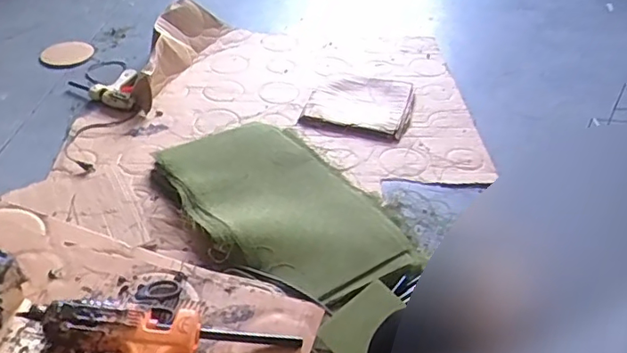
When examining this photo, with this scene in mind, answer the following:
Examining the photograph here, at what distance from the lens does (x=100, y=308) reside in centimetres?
59.7

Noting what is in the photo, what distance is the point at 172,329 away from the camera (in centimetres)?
59.4

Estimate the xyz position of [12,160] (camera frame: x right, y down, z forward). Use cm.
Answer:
(-73.0, -3.8, 137.3)

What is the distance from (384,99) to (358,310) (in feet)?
2.430

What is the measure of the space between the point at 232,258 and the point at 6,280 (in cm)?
50.5

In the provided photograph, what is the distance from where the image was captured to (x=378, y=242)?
3.804ft

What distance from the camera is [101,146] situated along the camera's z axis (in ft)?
4.653

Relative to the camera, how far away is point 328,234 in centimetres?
115.5

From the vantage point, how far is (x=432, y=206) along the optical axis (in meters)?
1.292

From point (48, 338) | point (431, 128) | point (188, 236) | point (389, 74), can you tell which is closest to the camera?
point (48, 338)

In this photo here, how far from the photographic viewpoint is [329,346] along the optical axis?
0.987 m

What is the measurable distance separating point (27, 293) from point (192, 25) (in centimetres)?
128.4

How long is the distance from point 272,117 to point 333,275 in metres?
0.601

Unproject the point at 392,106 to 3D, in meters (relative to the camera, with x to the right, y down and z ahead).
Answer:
(0.219, -0.194, 1.575)

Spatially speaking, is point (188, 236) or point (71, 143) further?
point (71, 143)

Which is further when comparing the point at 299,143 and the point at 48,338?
the point at 299,143

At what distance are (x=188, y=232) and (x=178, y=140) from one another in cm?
36.3

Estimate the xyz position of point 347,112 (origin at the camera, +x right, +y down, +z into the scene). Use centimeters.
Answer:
(9.3, -17.2, 153.4)

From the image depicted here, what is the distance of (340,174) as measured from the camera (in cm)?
135.6

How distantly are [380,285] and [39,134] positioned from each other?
962mm

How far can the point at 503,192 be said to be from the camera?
132.5 cm

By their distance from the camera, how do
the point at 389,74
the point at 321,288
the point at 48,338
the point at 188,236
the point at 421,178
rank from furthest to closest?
the point at 389,74
the point at 421,178
the point at 188,236
the point at 321,288
the point at 48,338

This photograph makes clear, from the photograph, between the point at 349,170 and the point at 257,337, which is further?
the point at 349,170
